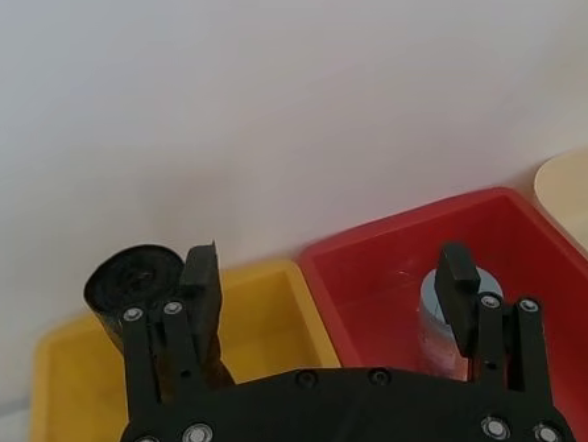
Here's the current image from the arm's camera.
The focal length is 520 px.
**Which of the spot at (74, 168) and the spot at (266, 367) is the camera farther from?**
spot at (266, 367)

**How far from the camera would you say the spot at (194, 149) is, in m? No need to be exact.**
0.32

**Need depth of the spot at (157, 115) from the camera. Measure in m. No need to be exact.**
0.30

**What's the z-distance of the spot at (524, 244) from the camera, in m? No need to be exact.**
0.39

